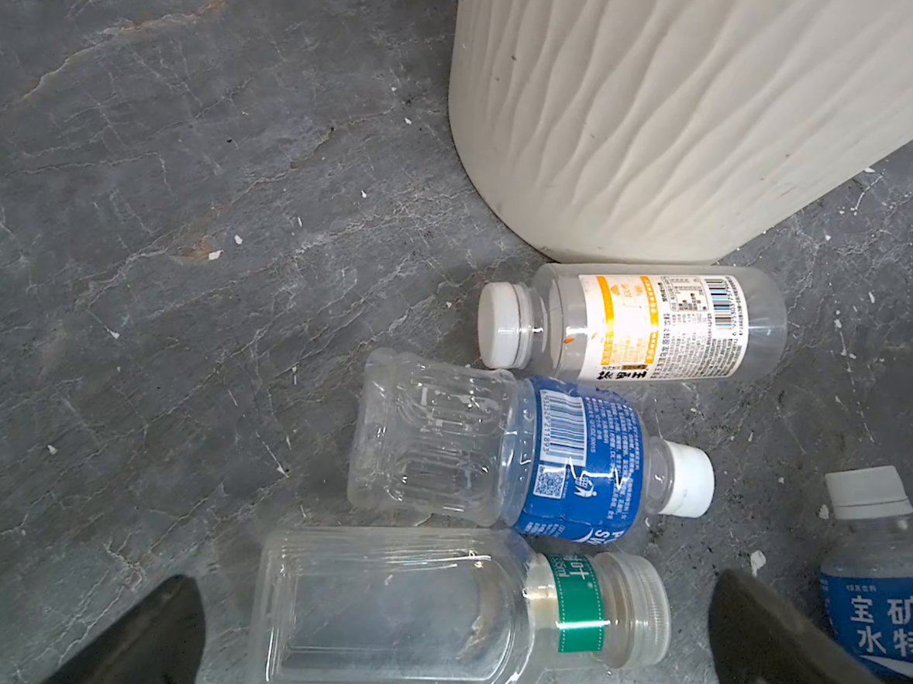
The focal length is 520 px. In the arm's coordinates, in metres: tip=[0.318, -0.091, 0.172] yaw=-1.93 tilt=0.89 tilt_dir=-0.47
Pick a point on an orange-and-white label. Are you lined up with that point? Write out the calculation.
Orange-and-white label: pixel (668, 325)
Going straight down, the gripper lands at: (414, 586)
Offset right in the picture ≈ 0.117 m
Offset up in the picture ≈ 0.102 m
Picture right, in the arm's axes = (cos(yaw), sin(yaw)) = (cos(-1.93), sin(-1.93)) = (-0.352, -0.936)
Picture up, in the arm's axes = (-sin(yaw), cos(yaw)) = (0.936, -0.352)
Move = offset right × picture right + offset up × picture up = 0.117 × (-0.352, -0.936) + 0.102 × (0.936, -0.352) = (0.054, -0.145) m
Target = tip + move = (0.318, -0.091) + (0.054, -0.145) = (0.372, -0.236) m
Length of the move = √(0.054² + (-0.145)²) = 0.155 m
Lined up (within 0.02 m)? 0.155 ≥ 0.02, so no
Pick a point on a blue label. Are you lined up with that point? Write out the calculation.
Blue label: pixel (585, 489)
Going straight down, the gripper lands at: (414, 586)
Offset right in the picture ≈ 0.067 m
Offset up in the picture ≈ 0.032 m
Picture right, in the arm's axes = (cos(yaw), sin(yaw)) = (cos(-1.93), sin(-1.93)) = (-0.352, -0.936)
Picture up, in the arm's axes = (-sin(yaw), cos(yaw)) = (0.936, -0.352)
Move = offset right × picture right + offset up × picture up = 0.067 × (-0.352, -0.936) + 0.032 × (0.936, -0.352) = (0.006, -0.074) m
Target = tip + move = (0.318, -0.091) + (0.006, -0.074) = (0.324, -0.165) m
Length of the move = √(0.006² + (-0.074)²) = 0.074 m
Lined up (within 0.02 m)? 0.074 ≥ 0.02, so no
